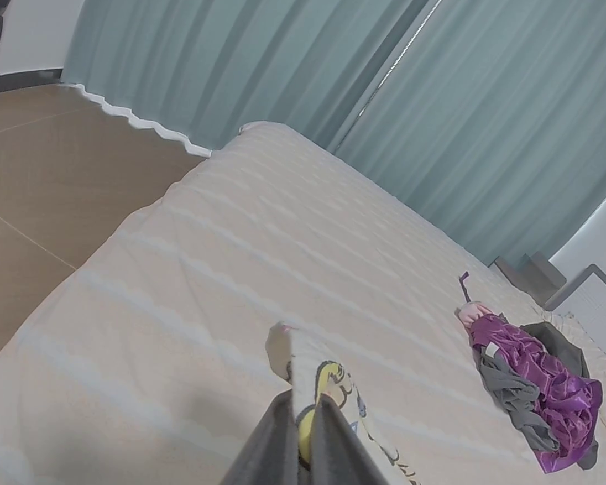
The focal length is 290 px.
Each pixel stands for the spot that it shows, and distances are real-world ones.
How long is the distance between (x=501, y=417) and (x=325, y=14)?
1.549 meters

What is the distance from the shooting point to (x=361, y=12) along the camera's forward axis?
1.094 m

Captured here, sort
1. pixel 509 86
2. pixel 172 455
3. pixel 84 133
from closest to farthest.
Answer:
pixel 172 455, pixel 84 133, pixel 509 86

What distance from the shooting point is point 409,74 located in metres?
1.195

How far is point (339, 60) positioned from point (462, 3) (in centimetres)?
66.0

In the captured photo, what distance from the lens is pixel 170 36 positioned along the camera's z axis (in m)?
1.177

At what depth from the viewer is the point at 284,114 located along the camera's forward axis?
1.363 meters

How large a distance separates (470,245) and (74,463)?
1971mm

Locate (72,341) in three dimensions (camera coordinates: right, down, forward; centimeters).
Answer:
(-16.4, 7.0, 16.3)

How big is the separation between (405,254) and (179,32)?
1.462 m

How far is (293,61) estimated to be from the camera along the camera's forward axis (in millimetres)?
1235

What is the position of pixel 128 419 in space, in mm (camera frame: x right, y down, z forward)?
(-111, 112, 146)

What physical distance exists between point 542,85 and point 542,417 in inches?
63.20

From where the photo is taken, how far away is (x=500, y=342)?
1.579 feet

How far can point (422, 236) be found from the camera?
93.6 cm

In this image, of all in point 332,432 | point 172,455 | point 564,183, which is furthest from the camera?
point 564,183

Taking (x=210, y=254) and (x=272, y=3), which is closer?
(x=210, y=254)

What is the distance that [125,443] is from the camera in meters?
0.134

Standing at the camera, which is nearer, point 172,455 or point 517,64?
point 172,455

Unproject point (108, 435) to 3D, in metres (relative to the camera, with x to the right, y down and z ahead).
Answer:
(-0.118, 0.116, 0.131)

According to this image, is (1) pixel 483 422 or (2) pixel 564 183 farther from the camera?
(2) pixel 564 183

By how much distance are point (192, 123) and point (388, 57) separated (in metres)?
1.043

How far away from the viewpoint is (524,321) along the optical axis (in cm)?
94.8
